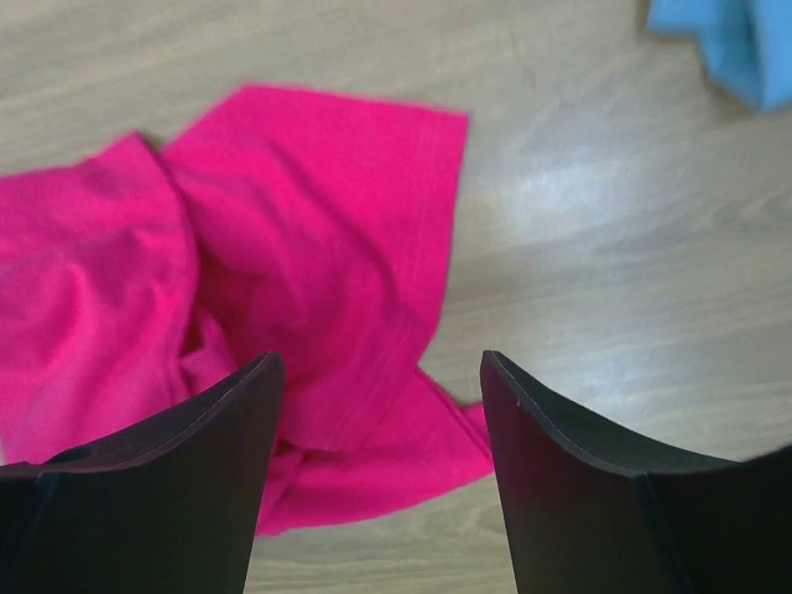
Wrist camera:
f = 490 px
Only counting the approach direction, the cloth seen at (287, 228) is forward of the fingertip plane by 4.1in.
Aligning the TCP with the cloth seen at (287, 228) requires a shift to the left.
